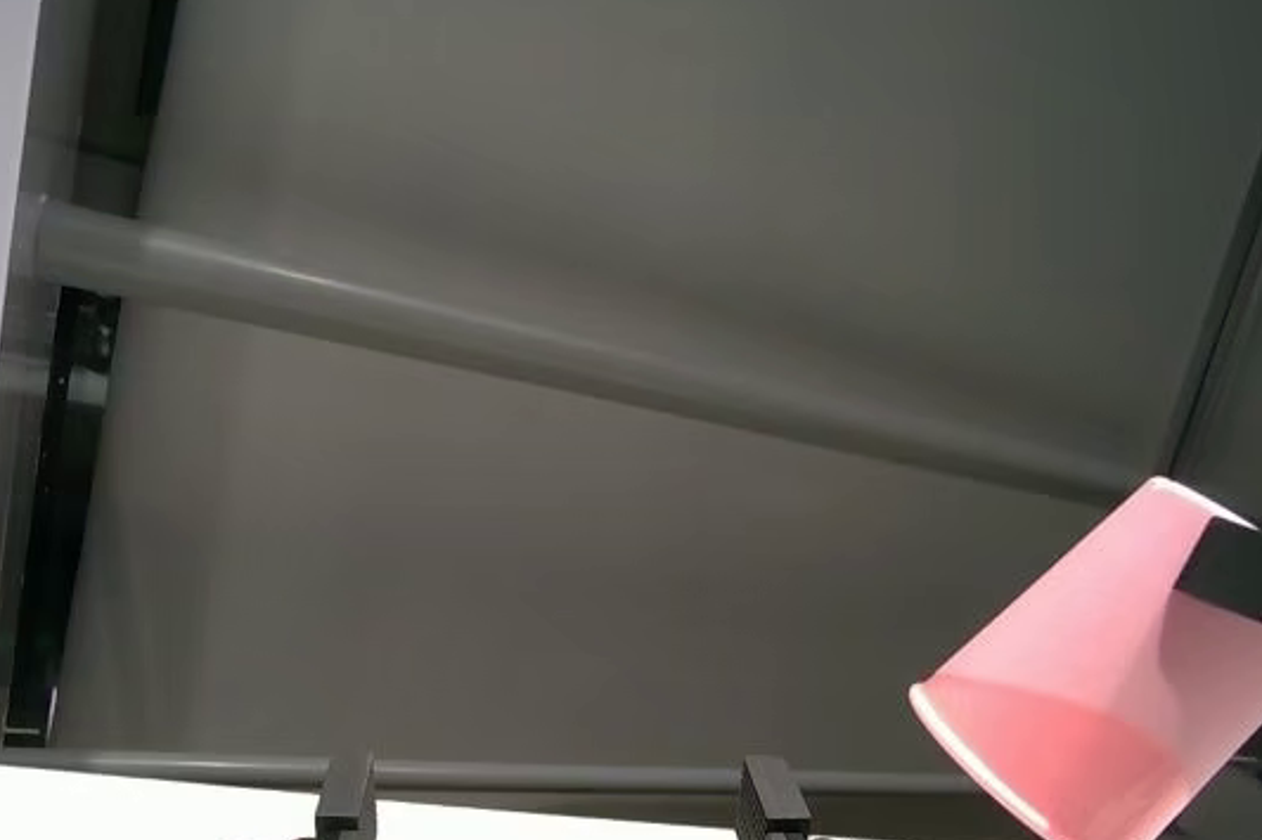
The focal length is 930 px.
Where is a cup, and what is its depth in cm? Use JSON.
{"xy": [1099, 696], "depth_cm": 21.2}
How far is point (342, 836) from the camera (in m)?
0.151
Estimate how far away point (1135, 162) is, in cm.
107.2
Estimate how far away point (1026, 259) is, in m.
1.056
